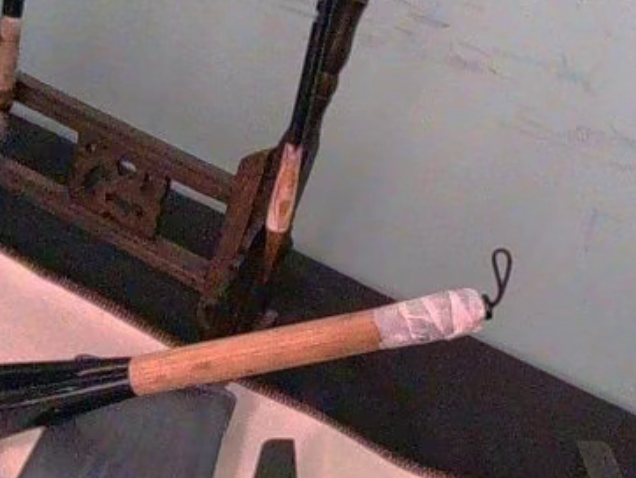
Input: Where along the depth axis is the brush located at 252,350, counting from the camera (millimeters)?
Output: Roughly 223 millimeters
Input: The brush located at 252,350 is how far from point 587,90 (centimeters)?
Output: Roughly 27.4 centimeters
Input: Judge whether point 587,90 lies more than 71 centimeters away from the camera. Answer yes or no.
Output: No
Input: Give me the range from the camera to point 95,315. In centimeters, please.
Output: Roughly 37.1 centimeters
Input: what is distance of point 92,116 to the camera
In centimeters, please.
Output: Roughly 32.6 centimeters
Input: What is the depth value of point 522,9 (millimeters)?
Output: Roughly 390 millimeters
